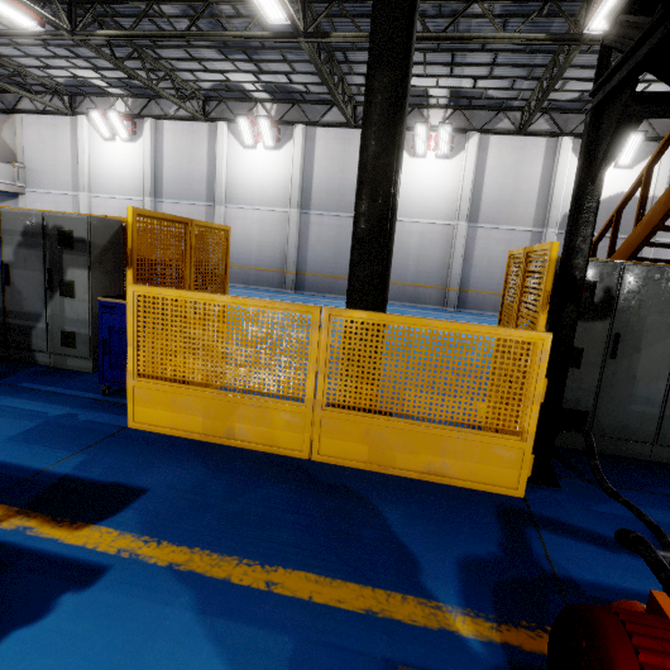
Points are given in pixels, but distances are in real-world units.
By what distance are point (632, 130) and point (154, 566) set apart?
4925 mm

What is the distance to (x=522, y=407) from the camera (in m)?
3.44

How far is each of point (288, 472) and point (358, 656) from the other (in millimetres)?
1801

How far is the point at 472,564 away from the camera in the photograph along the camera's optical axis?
2.70 m

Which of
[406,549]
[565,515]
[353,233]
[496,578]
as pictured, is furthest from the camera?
[353,233]

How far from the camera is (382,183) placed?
430 centimetres

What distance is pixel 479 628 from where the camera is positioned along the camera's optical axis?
7.29 feet

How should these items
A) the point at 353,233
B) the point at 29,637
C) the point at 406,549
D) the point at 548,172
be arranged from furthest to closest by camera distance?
1. the point at 548,172
2. the point at 353,233
3. the point at 406,549
4. the point at 29,637

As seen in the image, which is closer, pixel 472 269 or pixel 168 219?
pixel 168 219

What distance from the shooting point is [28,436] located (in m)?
4.07

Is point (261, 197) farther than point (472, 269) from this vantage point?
Yes

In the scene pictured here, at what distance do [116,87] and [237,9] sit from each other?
1118 cm

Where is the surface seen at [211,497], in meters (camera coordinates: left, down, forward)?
(0.96, 1.28, 3.28)

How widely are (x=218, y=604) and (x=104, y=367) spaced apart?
3706 mm

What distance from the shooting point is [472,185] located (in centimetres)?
1785

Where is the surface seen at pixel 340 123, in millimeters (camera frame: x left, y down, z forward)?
(-328, -9980, 18938)

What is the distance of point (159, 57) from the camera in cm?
1642

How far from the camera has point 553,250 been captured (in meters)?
3.19

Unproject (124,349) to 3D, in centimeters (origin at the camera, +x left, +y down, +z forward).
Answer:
(250, 17, 503)

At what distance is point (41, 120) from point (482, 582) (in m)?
29.2

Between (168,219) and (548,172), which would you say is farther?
(548,172)

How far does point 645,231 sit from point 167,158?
21.9 m

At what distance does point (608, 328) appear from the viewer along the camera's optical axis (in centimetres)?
433
